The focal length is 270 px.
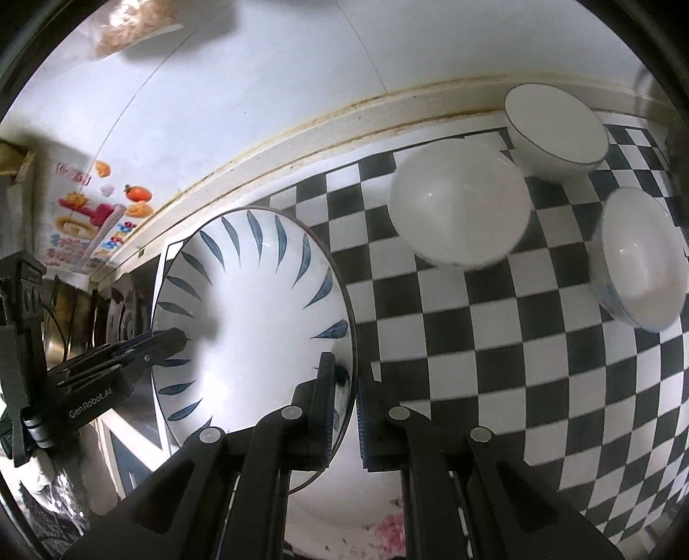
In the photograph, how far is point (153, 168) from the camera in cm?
30.7

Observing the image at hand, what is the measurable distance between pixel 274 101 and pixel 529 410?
1.326 ft

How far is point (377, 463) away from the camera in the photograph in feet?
0.199

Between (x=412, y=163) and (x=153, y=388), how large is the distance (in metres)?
0.537

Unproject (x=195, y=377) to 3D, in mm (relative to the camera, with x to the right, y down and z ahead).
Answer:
(-107, 64, 166)

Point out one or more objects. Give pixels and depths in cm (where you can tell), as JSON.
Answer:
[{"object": "white bowl", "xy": [459, 203], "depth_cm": 21.4}, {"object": "plate", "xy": [250, 310], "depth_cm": 15.3}, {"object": "blue-rimmed bowl", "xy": [556, 129]}, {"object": "patterned bowl", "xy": [642, 267]}]

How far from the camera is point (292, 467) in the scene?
61 mm

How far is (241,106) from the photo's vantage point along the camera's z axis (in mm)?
240

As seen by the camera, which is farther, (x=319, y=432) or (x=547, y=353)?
(x=547, y=353)

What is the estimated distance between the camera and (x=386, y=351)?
0.758 feet

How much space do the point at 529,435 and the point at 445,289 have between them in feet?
0.506

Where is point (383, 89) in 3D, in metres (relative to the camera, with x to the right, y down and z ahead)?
(0.048, -0.226, 0.230)

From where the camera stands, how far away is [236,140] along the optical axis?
29.6cm

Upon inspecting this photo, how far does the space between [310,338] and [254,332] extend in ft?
0.136

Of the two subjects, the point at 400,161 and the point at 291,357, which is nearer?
the point at 291,357

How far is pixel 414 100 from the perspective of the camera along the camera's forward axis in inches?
9.12

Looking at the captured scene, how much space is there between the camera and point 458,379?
0.647ft

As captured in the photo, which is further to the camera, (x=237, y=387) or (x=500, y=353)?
(x=500, y=353)
